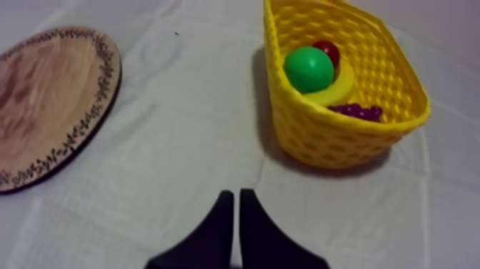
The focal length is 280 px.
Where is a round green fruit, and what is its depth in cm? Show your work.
Location: (310, 69)
Edge pixels: (300, 48), (318, 91)
Span in the image = sqrt((318 - 300)^2 + (91 - 48)^2) = 47 px
Real span ≈ 5.9 cm
Depth = focal length * real span / span in the image = 280 * 5.9 / 47 = 35.1 cm
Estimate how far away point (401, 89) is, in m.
0.302
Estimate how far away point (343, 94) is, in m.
0.341
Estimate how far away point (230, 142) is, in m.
0.314
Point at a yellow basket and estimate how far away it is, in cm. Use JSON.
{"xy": [322, 136], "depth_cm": 24.2}
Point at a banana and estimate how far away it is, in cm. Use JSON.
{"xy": [340, 86], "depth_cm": 34.6}
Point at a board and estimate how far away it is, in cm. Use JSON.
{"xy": [49, 100], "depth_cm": 30.7}
